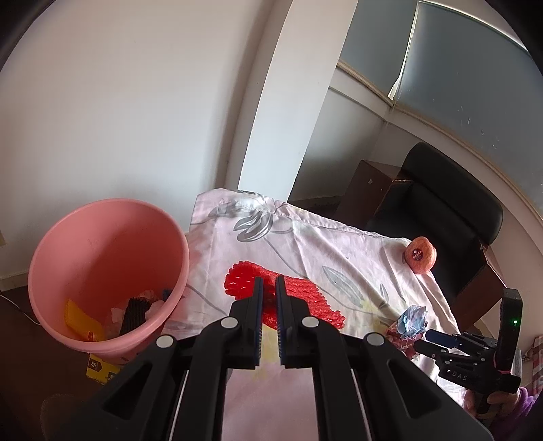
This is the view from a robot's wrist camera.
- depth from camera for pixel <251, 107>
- 58.1cm
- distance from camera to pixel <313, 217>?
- 40.7cm
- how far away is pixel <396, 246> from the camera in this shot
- 41.6cm
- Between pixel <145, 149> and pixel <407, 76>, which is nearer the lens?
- pixel <145, 149>
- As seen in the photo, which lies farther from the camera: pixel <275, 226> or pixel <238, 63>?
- pixel <238, 63>
